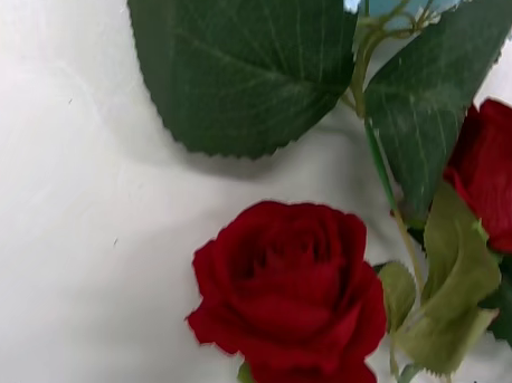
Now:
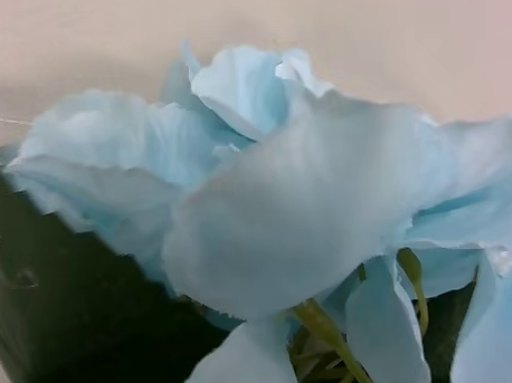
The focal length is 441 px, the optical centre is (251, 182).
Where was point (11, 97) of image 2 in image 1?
out of view
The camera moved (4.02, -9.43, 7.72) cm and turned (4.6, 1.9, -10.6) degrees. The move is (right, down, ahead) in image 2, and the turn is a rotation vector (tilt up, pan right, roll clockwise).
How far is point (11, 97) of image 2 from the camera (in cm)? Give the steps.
Match in image 1: out of view, so can't triangulate
Depth by eye: about 11.6 cm
